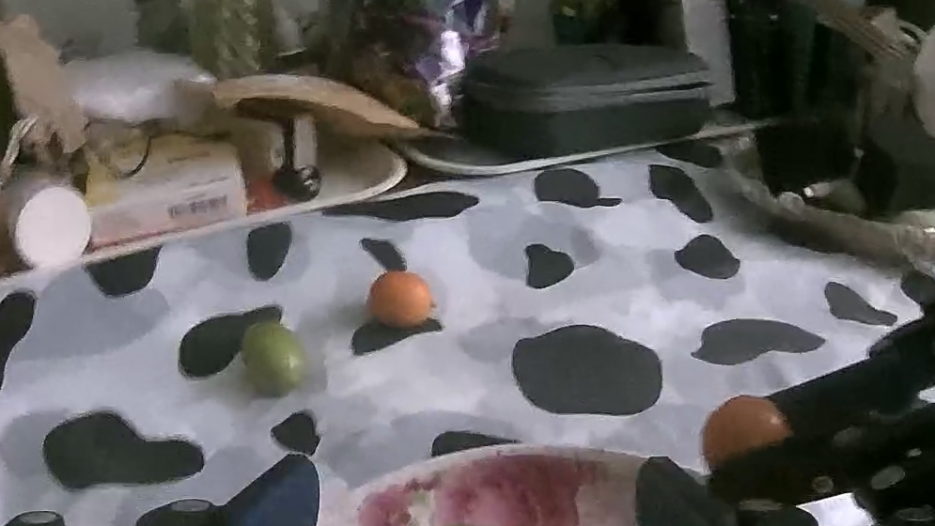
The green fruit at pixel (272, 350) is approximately 3 centimeters in width.
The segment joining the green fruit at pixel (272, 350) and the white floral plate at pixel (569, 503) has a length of 15 centimeters.
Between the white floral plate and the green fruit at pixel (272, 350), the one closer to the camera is the white floral plate.
